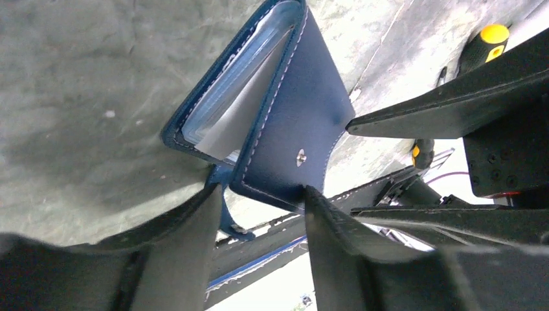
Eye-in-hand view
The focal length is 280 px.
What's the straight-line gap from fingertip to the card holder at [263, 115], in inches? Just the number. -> 2.3
